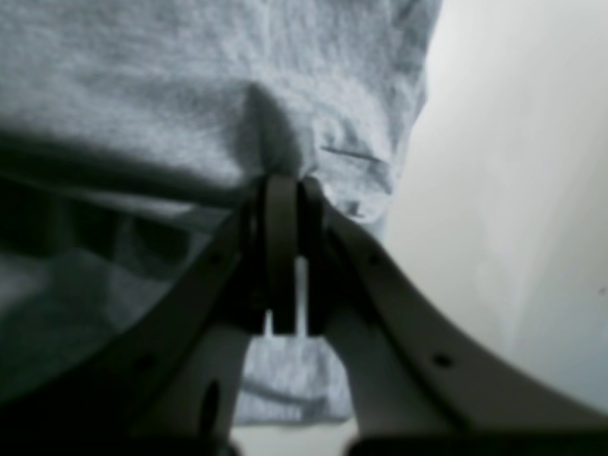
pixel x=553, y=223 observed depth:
11.9 inches
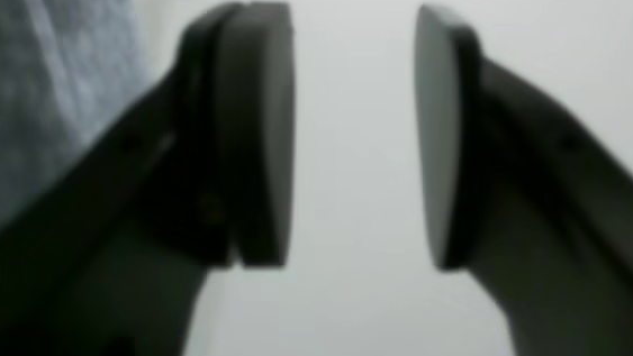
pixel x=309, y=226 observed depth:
7.8 inches
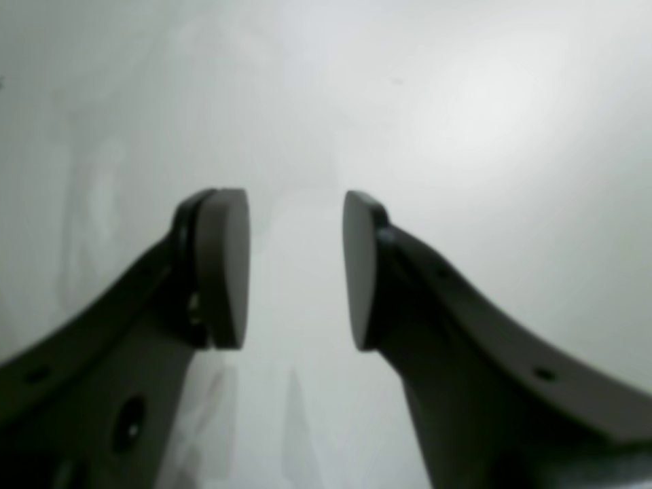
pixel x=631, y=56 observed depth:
9.9 inches
